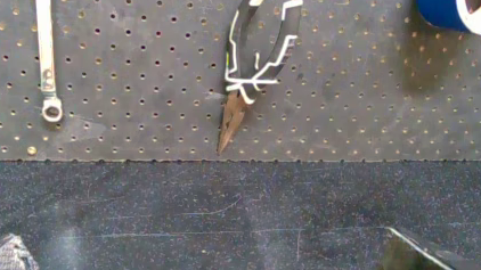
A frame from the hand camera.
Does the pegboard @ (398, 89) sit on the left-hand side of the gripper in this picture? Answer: No
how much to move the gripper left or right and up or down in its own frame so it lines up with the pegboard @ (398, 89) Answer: 19.2 cm to the right; 6.9 cm down
